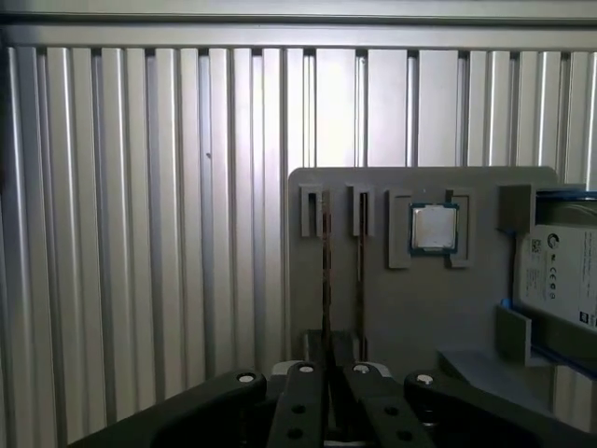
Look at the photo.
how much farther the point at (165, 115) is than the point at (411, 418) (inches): 8
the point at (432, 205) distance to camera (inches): 10
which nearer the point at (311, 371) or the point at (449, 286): point at (311, 371)
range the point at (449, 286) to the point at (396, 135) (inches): 5
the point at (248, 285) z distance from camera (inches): 11
